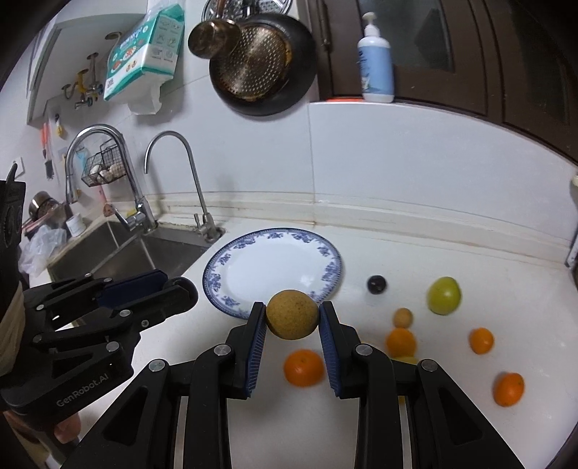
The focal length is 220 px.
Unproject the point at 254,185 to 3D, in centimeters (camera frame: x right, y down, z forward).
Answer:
(-8.6, -14.3, 49.4)

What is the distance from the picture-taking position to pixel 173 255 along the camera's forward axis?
18.37 inches

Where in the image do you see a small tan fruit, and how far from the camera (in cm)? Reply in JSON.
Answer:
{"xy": [403, 317], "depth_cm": 23.3}

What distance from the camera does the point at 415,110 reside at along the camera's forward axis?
28.4 cm

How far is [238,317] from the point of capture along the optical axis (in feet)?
0.887

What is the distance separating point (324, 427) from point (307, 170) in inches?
16.63

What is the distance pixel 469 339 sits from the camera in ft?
0.662

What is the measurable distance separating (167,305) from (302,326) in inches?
3.35

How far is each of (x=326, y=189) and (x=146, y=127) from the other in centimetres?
56.9

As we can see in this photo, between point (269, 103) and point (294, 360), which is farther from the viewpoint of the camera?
point (269, 103)

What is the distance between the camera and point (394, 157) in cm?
35.0

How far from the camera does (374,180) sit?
39.0 cm

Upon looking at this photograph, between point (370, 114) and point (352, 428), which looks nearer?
point (352, 428)

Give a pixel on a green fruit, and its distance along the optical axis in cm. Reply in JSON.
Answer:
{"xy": [443, 295], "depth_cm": 22.8}

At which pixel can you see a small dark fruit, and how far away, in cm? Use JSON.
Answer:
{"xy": [376, 284], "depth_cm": 28.5}

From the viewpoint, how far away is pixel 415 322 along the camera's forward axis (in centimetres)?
24.5

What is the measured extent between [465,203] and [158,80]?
707 mm

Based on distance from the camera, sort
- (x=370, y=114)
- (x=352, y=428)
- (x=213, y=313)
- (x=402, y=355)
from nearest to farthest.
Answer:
(x=352, y=428), (x=402, y=355), (x=213, y=313), (x=370, y=114)

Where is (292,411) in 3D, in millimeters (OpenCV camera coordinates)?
(1, 161, 178)

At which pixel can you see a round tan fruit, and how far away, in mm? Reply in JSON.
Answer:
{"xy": [293, 314], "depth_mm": 113}

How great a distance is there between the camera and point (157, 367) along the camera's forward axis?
63mm
